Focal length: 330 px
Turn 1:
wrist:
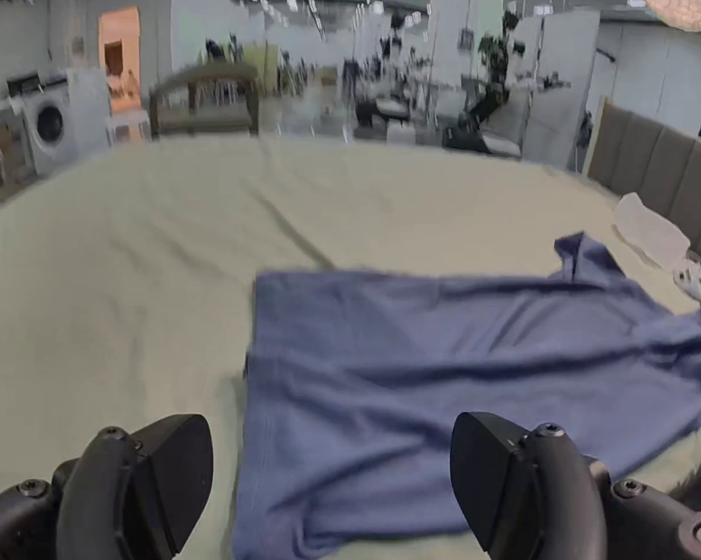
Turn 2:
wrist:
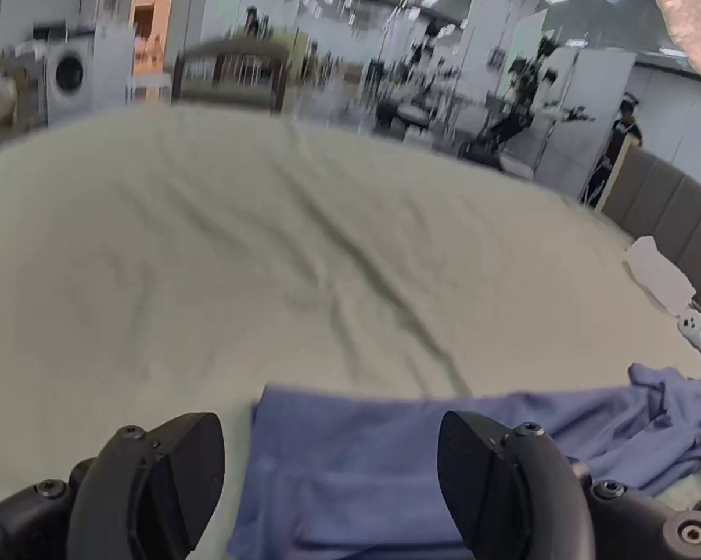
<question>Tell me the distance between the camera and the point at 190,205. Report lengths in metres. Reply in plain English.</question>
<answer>Looking through the camera, the point at 190,205 is about 0.398 meters away.</answer>
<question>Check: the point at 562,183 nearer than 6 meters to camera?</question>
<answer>Yes.</answer>
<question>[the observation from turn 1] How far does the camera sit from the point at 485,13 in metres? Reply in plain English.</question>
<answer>The distance from the camera to the point at 485,13 comes out to 3.112 meters.</answer>
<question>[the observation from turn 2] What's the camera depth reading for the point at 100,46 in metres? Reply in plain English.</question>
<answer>The point at 100,46 lies at roughly 1.570 meters from the camera.</answer>
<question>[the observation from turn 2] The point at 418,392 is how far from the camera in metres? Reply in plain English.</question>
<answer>The point at 418,392 appears at a camera distance of 0.258 meters.</answer>
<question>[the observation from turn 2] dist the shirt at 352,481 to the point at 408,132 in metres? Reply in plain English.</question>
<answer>Measured in 3D, the distance from the shirt at 352,481 to the point at 408,132 is 3.725 meters.</answer>
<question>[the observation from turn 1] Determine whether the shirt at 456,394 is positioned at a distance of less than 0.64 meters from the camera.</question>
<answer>Yes.</answer>
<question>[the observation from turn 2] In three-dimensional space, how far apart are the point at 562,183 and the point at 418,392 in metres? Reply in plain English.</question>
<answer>The point at 418,392 lies at a distance from the point at 562,183 of about 3.478 meters.</answer>
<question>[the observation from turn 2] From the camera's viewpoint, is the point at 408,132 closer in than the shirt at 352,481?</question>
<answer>No.</answer>
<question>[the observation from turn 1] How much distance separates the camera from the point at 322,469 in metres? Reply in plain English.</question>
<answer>The point at 322,469 is at a depth of 0.204 meters.</answer>
